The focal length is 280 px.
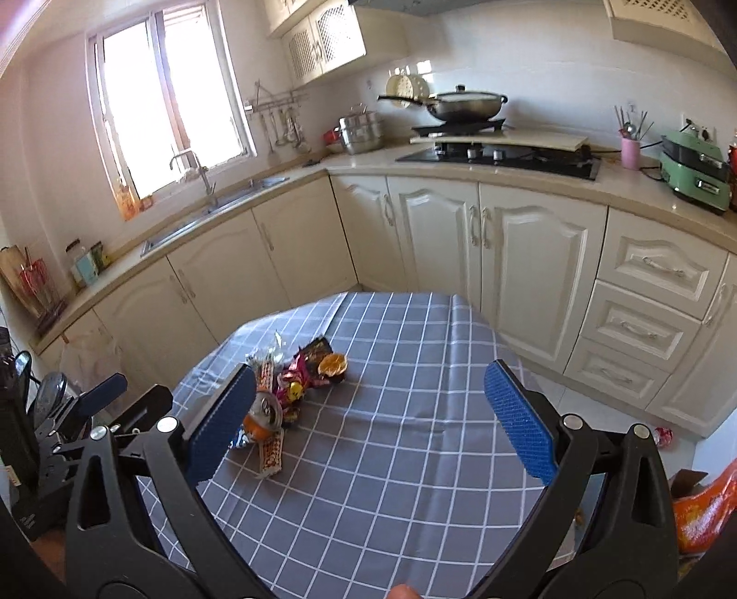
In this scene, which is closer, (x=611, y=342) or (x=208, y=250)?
(x=611, y=342)

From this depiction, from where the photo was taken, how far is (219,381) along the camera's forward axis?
388mm

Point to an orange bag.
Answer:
(700, 512)

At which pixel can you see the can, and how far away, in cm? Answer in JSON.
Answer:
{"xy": [263, 415], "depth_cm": 27.9}

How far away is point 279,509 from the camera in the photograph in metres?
0.214

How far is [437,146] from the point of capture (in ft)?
3.553

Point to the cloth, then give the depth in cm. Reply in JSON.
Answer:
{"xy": [392, 438], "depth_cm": 27.0}

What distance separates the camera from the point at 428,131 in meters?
0.979

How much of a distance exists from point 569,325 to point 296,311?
833mm

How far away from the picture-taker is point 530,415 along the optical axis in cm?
7.3

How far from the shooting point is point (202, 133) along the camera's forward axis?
1.390 metres

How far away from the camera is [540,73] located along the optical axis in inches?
30.88

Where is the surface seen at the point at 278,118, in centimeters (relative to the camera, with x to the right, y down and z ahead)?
(-60.4, -108.9, 157.2)

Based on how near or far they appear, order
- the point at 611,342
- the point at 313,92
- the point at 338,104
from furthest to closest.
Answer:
1. the point at 338,104
2. the point at 313,92
3. the point at 611,342

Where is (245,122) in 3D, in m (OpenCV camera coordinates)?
(-0.791, -1.022, 1.463)

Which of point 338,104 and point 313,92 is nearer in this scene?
point 313,92

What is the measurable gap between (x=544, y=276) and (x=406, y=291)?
0.730 metres

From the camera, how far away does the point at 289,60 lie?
1418 millimetres

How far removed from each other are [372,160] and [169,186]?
1225 mm

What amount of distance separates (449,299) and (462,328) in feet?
0.239

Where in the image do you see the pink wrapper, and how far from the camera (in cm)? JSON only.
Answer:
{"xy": [300, 383], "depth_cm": 30.7}
